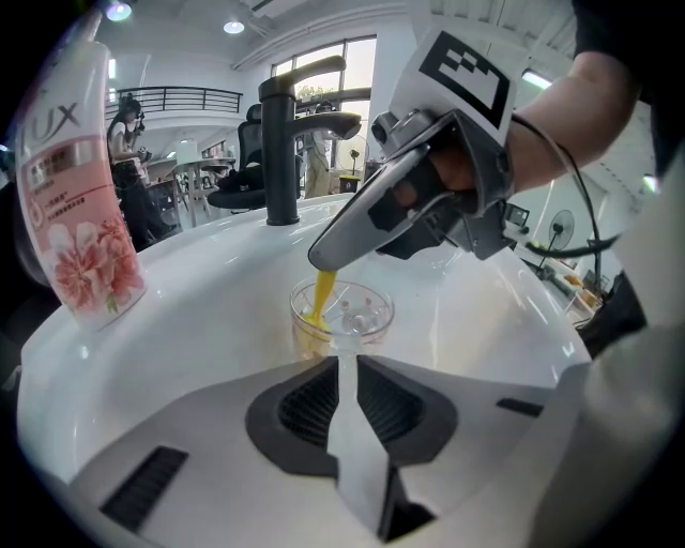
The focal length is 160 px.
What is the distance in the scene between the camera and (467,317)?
0.675 feet

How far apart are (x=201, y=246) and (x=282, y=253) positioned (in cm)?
8.6

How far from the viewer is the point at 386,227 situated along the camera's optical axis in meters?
0.108

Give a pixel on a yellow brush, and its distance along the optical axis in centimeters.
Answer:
[318, 298], 14.6 centimeters

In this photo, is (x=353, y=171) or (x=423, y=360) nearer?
(x=423, y=360)

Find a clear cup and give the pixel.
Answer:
[346,318]

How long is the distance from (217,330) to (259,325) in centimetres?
3.7

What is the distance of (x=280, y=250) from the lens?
0.156m

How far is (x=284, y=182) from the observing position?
172mm

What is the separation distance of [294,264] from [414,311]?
7.64 inches

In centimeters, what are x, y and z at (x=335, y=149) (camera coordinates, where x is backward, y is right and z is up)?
(-338.9, -20.6, 311.9)

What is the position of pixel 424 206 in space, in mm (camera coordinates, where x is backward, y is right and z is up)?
(-103, 58, 49)

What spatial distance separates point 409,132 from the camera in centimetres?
9.5

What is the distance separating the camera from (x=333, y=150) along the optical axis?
3.443 metres

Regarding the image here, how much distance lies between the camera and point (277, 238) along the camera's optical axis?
16.7 cm

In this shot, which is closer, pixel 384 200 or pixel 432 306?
pixel 384 200

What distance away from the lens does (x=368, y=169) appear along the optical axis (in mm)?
2581

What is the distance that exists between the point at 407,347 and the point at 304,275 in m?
0.159
